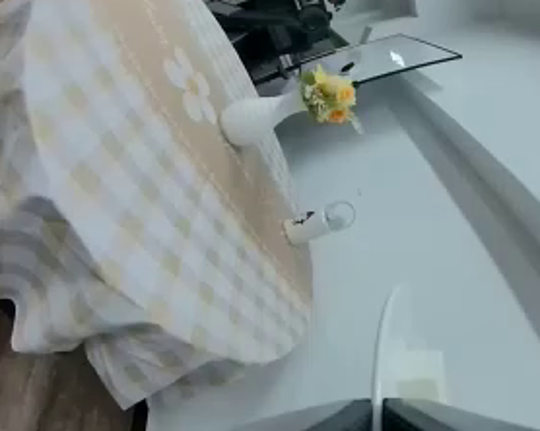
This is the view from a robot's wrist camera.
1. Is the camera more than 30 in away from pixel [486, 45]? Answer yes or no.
Yes
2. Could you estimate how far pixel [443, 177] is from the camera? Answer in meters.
1.035 m, roughly.
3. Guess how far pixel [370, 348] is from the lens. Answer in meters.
About 0.695 m from the camera.
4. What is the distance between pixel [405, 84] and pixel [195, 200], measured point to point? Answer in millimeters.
About 1751 mm, straight-line.
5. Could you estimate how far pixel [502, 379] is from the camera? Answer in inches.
About 17.6 in from the camera.
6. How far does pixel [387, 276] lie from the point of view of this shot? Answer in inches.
It's 32.8 in away.
